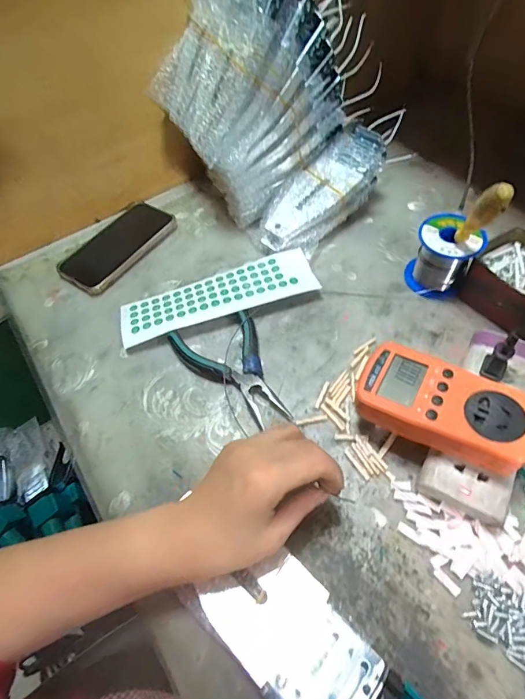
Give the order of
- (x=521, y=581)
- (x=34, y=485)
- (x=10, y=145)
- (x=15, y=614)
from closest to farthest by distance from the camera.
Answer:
(x=15, y=614), (x=521, y=581), (x=10, y=145), (x=34, y=485)

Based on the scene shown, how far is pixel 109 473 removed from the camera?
340mm

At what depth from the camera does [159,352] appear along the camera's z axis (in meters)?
0.41

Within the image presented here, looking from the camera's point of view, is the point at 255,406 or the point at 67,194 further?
the point at 67,194

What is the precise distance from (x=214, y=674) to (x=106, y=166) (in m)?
0.55

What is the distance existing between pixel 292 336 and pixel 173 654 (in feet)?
0.94

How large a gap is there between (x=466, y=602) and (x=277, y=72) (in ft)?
1.65

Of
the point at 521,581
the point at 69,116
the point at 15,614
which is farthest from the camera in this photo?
the point at 69,116

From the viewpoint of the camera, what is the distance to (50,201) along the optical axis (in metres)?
0.47

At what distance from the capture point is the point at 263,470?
9.63 inches

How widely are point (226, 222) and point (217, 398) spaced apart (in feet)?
0.86

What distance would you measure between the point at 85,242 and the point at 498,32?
0.69 metres

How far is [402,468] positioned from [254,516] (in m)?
0.16

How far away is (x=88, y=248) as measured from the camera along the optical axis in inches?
19.49

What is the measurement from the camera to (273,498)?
0.24m

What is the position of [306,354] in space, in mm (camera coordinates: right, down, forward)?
(46, 5, 401)

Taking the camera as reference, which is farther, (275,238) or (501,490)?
(275,238)

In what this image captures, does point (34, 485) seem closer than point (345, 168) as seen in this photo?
No

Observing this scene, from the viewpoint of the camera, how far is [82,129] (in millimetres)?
449

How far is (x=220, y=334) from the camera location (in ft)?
1.38

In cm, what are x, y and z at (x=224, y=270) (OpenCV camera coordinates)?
(-4.6, -9.6, 46.6)

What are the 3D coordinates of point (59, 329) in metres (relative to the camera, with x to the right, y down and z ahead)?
(-0.230, -0.023, 0.436)

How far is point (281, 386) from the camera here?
381 mm
